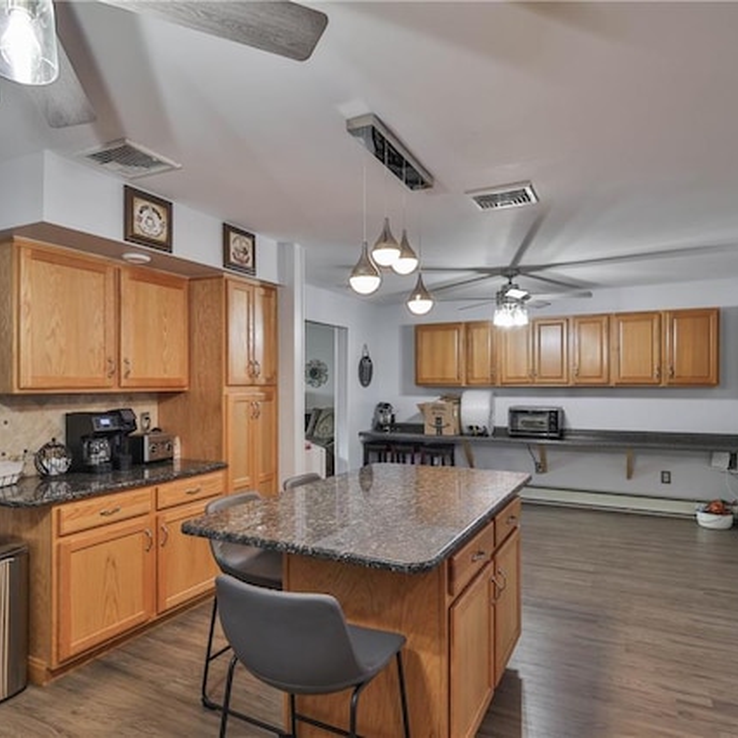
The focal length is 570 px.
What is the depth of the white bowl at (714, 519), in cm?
528.1
